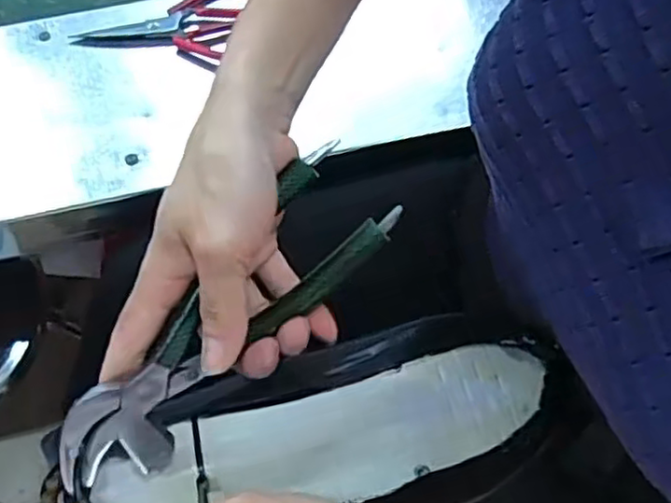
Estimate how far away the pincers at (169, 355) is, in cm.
31.6
